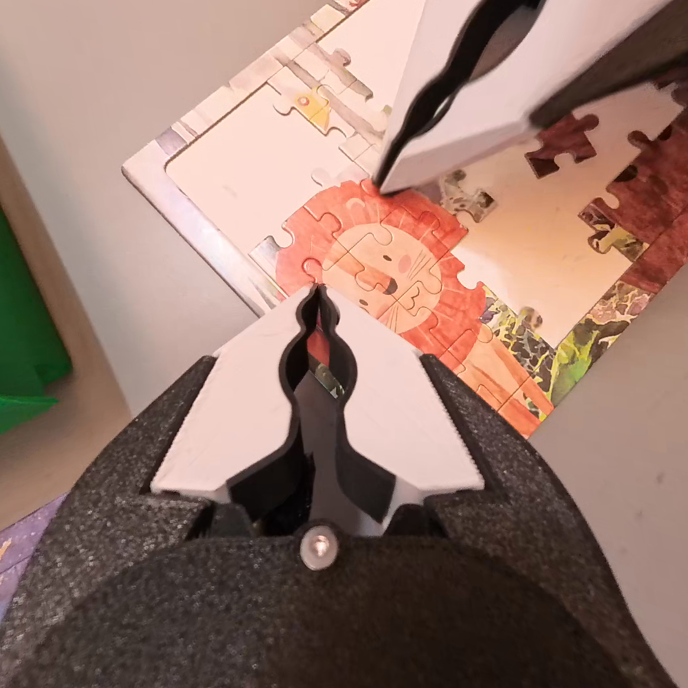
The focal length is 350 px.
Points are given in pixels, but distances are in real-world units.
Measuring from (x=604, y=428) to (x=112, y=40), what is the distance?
0.300 m

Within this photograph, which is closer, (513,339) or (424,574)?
(424,574)

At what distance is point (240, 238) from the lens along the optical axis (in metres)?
0.157

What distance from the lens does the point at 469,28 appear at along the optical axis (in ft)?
0.353

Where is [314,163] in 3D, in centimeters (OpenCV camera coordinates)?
(-1.5, -8.9, 16.3)

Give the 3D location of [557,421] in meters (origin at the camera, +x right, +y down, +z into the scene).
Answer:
(0.089, 0.031, 0.155)

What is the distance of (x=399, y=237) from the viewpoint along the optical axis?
16.1 centimetres

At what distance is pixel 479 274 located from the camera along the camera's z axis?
16.1 cm

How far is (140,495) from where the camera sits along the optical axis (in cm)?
6.2

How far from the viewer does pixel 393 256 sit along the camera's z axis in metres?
0.160

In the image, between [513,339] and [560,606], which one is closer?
[560,606]

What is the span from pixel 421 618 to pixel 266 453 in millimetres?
36

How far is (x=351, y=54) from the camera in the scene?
6.71 inches

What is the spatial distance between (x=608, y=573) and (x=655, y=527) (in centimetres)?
13.3

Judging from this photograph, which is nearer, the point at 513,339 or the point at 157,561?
the point at 157,561

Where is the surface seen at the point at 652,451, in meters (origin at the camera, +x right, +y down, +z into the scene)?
(0.127, 0.043, 0.156)

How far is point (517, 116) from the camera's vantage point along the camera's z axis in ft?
0.348

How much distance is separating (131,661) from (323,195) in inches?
6.38

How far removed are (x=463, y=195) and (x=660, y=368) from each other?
0.114 metres

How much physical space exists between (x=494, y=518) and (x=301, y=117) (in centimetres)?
18.2

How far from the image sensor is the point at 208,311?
15.2 centimetres
